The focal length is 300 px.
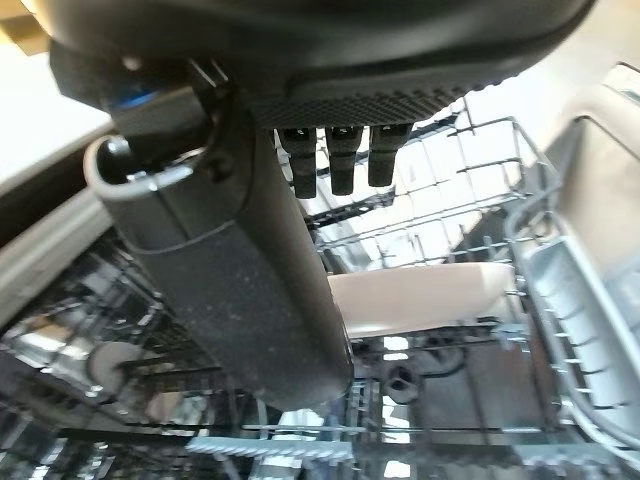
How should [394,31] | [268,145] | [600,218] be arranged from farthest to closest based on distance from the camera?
[600,218]
[268,145]
[394,31]

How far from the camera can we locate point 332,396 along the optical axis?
10.3 centimetres

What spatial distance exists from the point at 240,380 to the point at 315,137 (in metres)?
0.092

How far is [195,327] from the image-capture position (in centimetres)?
7.6

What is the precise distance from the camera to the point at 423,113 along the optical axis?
72mm

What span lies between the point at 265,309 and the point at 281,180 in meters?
0.030

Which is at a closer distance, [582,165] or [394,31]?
[394,31]

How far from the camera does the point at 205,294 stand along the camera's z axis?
6.6cm

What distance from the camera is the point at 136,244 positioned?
0.064 m

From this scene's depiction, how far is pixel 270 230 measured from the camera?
0.060m

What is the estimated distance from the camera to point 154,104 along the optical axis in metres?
0.049

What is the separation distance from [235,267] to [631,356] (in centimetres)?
27.0

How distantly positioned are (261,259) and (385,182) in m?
0.112

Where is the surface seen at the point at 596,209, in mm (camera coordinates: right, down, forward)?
(261, -38, 284)

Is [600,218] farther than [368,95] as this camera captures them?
Yes

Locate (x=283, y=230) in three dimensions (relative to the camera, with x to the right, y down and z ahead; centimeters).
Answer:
(-0.8, -0.4, 6.4)

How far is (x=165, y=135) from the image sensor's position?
0.172 feet

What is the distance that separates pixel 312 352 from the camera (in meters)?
0.084

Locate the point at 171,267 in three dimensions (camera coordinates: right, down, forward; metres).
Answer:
(-0.031, 0.004, 0.063)

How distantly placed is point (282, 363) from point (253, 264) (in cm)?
3.7

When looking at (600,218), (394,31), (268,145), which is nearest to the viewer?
(394,31)

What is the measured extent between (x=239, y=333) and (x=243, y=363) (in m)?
0.013

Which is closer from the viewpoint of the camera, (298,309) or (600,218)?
(298,309)
